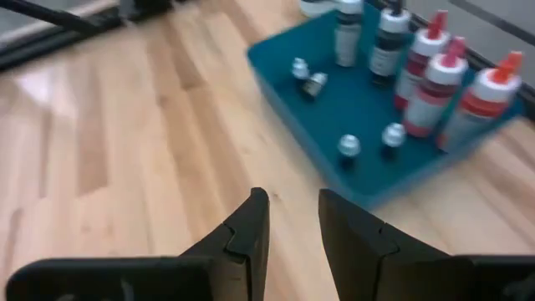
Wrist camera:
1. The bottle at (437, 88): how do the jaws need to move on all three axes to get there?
Right 155 millimeters; up 21 millimeters; forward 174 millimeters.
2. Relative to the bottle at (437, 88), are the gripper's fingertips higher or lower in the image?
Lower.
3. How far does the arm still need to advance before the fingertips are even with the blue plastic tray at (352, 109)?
267 millimeters.
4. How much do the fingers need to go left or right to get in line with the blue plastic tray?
Right 101 millimeters.
